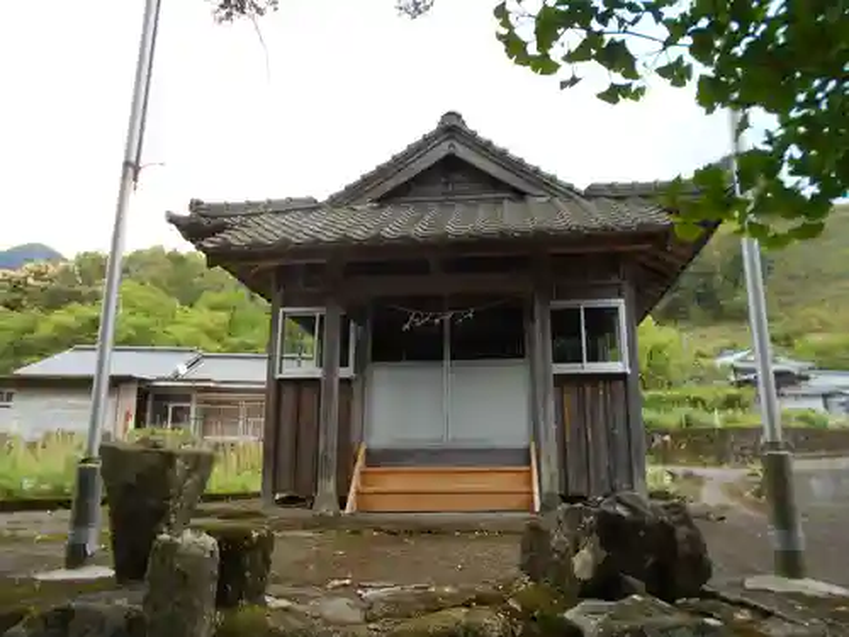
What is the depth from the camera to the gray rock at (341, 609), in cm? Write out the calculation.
Opposite edges: (313, 610), (362, 610)
Physical size parallel to the image plane ≈ 25.4 cm
Size in pixels = 362 − 313 = 49 px
Focal length ≈ 640 px
Depth = focal length × physical size / size in pixels = 640 × 25.4 / 49 = 331.8 cm
